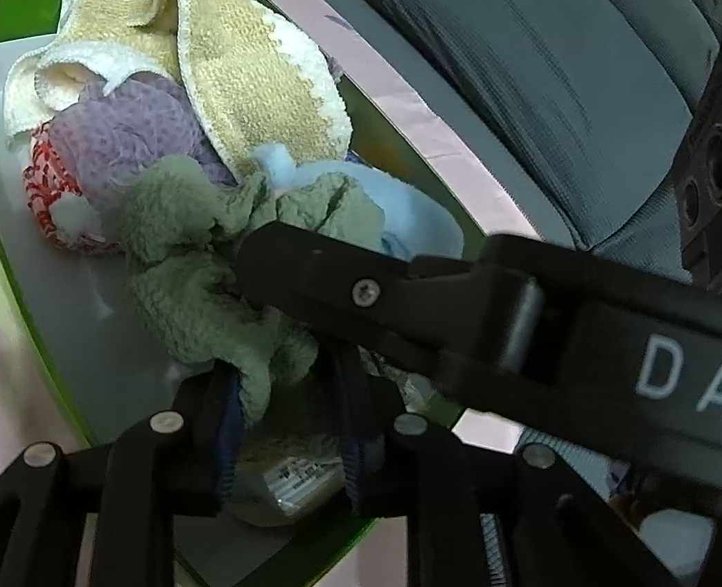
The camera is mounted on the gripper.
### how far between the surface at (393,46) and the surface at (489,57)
0.146 m

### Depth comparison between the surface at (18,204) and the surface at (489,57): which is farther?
the surface at (489,57)

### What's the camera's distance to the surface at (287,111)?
0.165 m

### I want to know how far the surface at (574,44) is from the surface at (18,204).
0.716 m

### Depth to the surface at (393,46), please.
0.549 m

